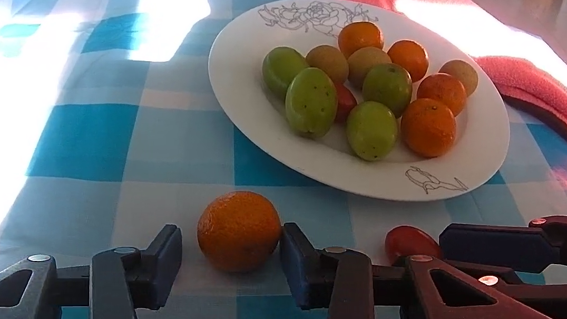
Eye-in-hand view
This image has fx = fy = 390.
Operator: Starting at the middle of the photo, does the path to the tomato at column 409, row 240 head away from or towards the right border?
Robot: towards
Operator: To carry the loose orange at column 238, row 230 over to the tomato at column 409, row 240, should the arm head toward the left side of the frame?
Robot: no
